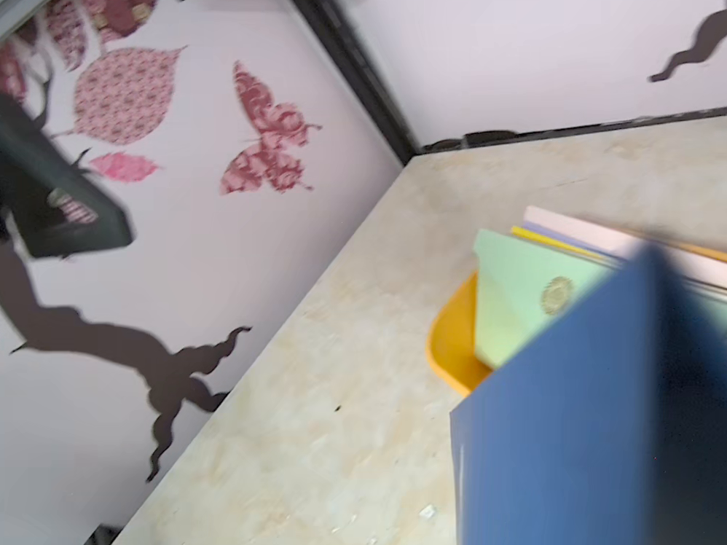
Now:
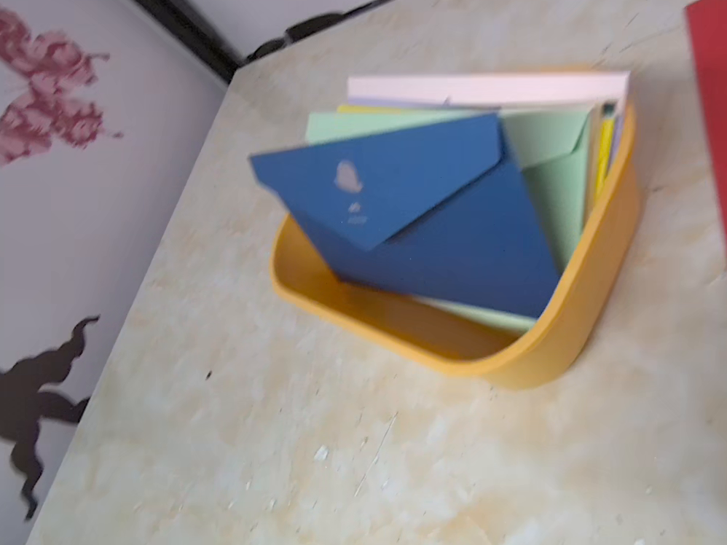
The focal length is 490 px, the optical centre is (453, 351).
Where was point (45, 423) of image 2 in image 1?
[185, 404]
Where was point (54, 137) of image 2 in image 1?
[264, 180]
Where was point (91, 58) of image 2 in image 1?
[308, 127]
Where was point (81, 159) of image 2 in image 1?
[276, 202]
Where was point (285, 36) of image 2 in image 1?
[463, 140]
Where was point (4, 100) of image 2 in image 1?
[240, 147]
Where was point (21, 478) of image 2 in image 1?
[154, 444]
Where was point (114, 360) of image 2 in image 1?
[256, 369]
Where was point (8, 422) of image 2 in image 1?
[160, 396]
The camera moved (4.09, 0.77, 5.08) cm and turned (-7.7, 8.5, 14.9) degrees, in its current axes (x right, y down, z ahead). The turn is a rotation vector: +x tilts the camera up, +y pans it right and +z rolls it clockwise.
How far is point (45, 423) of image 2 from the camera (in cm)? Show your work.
Same point in image 1: (185, 404)
Lens distortion: small
With the camera's turn undone = (185, 404) rotated by (7.7, -8.5, -14.9) degrees = (104, 423)
Parallax in x = 104 - 45 = 59 px
Pixels from centre = 104 - 453 = -349 px
Depth = (focal length * move right - pixels from centre * move ahead) / parallax = (490 * 4.09 - (-349) * 5.08) / 59 = (2004.1 - (-1772.92)) / 59 = 3777.02 / 59 = 64.0 cm
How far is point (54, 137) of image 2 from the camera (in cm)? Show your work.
Same point in image 1: (264, 180)
Lens distortion: small, but non-square pixels can throw off triangulation
Depth by eye ≈ 61.9 cm
